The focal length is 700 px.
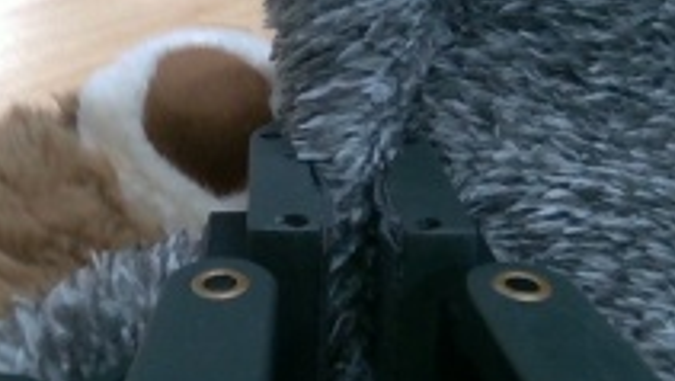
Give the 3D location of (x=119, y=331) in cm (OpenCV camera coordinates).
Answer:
(-3.1, 2.0, 9.6)

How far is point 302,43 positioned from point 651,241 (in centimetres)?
6.3

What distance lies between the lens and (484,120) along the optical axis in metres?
0.13

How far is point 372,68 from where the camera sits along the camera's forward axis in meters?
0.10

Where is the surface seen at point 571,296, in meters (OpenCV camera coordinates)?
(0.025, 0.011, 0.077)

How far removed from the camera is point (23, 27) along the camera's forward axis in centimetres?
27.2

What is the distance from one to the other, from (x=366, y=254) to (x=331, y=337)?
1.2 centimetres

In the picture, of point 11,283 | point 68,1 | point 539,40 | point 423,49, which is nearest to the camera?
point 423,49

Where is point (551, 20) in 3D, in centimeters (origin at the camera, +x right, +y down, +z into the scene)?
(4.1, -3.3, 13.9)

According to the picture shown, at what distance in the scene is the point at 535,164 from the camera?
12.2cm

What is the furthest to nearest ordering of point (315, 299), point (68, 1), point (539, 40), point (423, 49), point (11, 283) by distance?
point (68, 1)
point (11, 283)
point (539, 40)
point (423, 49)
point (315, 299)

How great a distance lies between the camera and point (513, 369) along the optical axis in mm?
66

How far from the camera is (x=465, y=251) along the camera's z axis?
0.09m

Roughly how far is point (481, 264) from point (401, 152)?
0.079ft

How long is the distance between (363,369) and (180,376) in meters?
0.04

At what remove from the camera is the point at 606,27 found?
0.453 feet

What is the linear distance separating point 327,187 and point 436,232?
0.063 feet

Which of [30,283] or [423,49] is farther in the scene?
[30,283]

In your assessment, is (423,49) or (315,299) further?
(423,49)

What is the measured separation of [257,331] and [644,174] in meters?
0.08

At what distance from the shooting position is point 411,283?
0.281ft

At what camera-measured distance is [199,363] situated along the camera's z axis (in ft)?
0.21
